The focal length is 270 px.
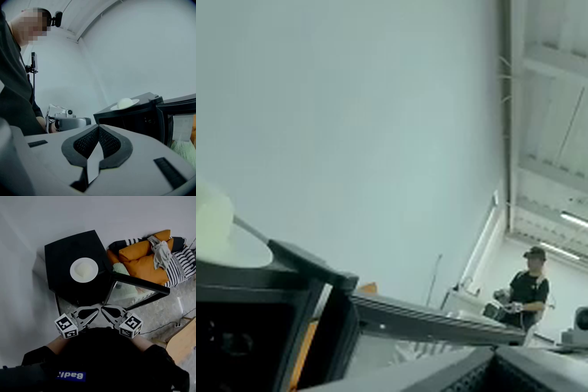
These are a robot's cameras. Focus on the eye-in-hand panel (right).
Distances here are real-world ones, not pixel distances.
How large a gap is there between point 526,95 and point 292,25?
2369mm

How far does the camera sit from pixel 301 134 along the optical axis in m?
0.861

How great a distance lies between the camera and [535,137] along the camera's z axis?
2883 mm

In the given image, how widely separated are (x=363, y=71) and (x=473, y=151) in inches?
56.81

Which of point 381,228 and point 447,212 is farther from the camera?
point 447,212

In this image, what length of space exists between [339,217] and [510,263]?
4.045 meters

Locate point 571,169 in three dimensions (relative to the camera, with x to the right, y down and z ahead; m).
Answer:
(2.305, -0.395, 2.970)

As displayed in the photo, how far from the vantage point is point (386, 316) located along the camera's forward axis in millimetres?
287

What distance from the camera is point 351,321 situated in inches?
10.17

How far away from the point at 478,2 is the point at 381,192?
1.273m

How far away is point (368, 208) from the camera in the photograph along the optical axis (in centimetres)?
128.3

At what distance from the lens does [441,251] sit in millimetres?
2310

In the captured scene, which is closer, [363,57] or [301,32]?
[301,32]

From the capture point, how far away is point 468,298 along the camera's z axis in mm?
3131

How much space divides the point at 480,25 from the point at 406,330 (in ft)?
5.978

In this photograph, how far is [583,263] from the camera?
153.85 inches

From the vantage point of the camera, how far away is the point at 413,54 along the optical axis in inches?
44.92

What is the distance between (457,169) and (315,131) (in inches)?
51.85

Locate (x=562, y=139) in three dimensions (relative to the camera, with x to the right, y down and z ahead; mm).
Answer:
(1876, -694, 2587)

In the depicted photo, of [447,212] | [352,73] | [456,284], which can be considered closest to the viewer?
[352,73]

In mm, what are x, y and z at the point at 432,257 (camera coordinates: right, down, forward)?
(323, 518, 2193)

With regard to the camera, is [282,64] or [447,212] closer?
[282,64]

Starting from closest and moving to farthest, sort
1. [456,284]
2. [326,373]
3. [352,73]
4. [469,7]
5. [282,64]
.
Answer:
[326,373] < [282,64] < [352,73] < [469,7] < [456,284]
